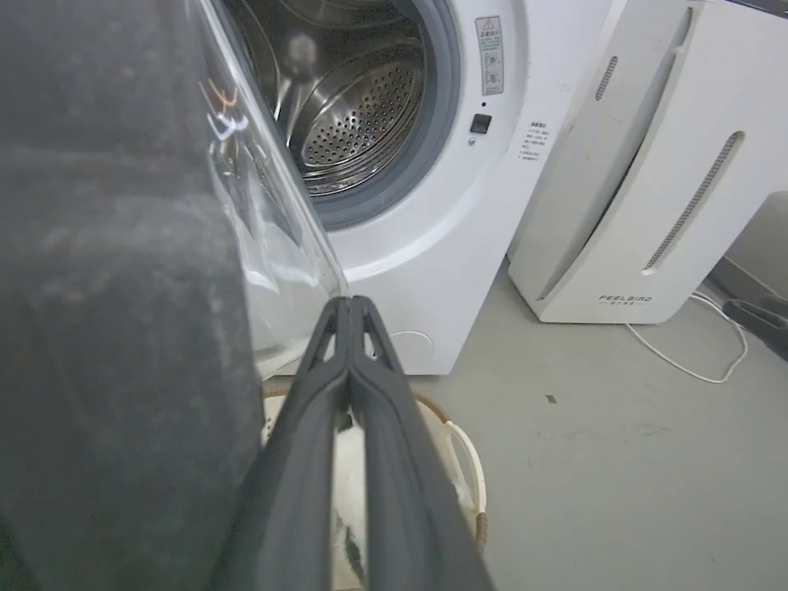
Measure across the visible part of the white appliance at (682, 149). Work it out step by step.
Physical span ≈ 40.5 cm
Edges: (592, 91), (762, 201)
Span in the image = √((762 − 592)² + (201 − 91)²) = 202 px
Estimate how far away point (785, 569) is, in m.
0.571
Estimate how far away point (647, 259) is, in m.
0.848
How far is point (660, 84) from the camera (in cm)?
64.5
